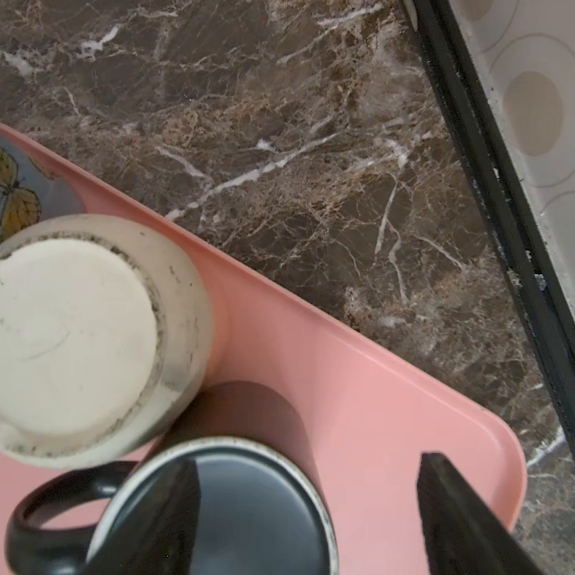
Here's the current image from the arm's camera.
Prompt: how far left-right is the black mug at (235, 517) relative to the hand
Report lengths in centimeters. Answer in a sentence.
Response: The left/right displacement of the black mug at (235, 517) relative to the tool tip is 2 cm to the left.

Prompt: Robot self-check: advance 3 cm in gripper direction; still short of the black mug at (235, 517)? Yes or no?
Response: no

